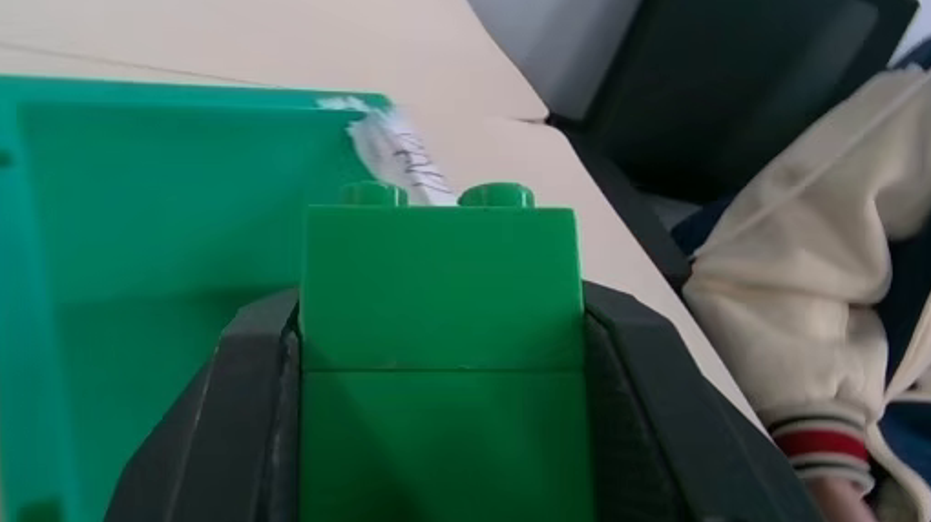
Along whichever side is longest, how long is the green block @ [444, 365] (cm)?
3.2
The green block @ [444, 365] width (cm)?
1.9
